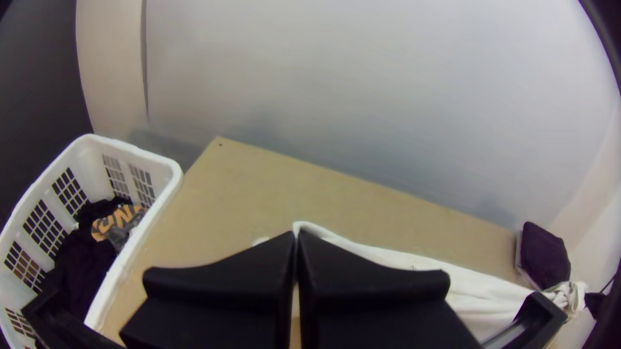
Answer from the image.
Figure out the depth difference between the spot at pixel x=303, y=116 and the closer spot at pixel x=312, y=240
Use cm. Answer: 47.3
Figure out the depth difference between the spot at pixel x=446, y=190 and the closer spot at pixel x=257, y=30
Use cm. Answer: 14.8
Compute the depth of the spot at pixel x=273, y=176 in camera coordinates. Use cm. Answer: 43.1
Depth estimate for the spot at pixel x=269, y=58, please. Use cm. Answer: 47.6
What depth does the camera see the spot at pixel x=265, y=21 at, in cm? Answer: 41.6
